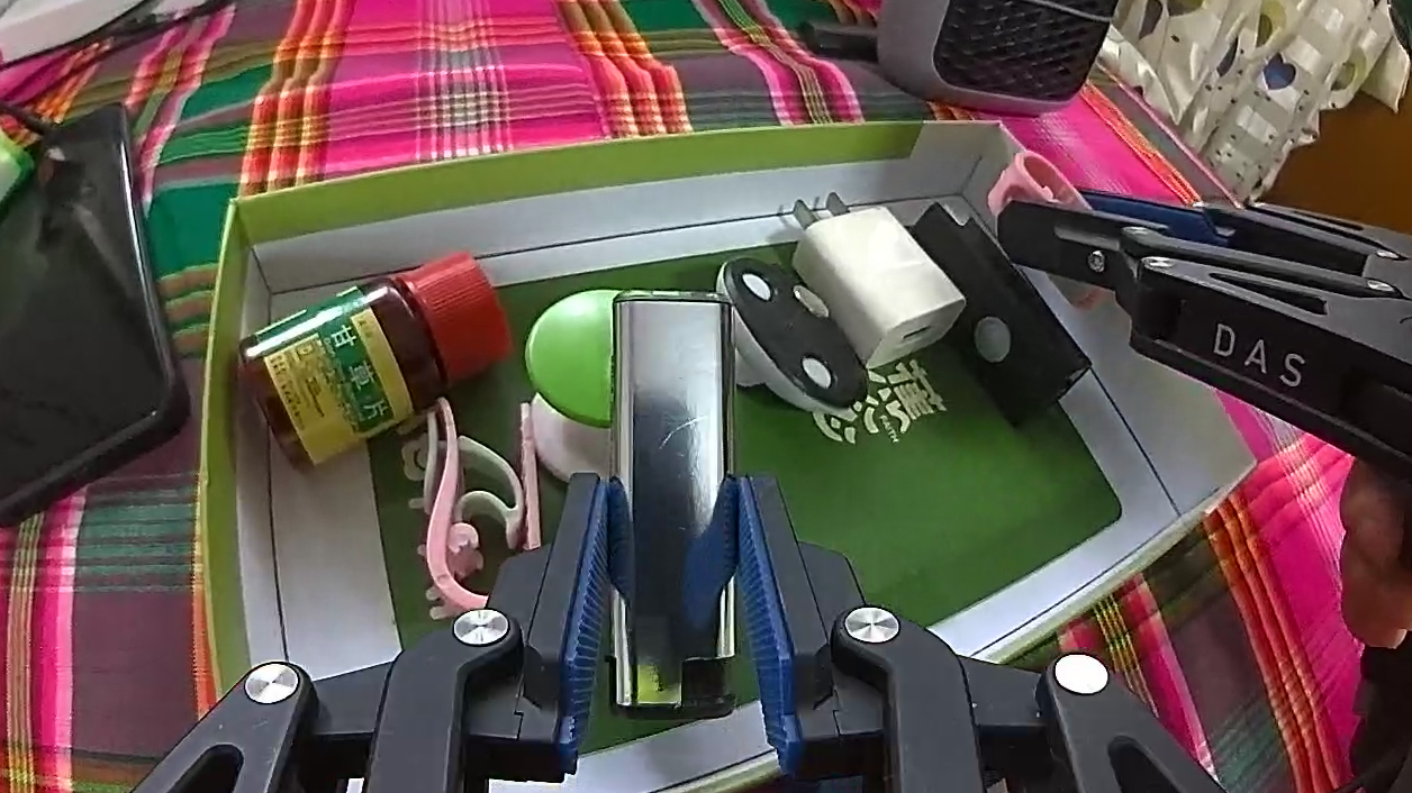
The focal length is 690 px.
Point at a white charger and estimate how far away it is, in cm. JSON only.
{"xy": [889, 298], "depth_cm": 17.0}
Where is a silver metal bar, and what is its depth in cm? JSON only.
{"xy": [670, 344], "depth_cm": 11.3}
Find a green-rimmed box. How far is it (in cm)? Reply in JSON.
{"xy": [983, 526], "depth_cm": 15.4}
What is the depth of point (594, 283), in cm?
18.4
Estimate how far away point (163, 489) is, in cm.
12.8
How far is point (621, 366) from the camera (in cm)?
11.1
